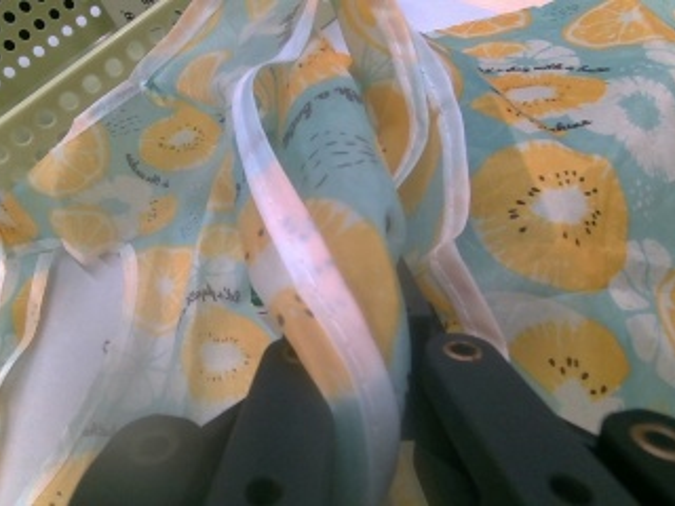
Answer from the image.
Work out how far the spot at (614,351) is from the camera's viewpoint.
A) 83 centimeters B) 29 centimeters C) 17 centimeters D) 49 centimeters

C

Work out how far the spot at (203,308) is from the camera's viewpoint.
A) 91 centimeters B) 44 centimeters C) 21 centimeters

C

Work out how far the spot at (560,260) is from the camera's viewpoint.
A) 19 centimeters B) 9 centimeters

A

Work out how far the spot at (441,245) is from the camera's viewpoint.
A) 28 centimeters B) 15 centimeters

B

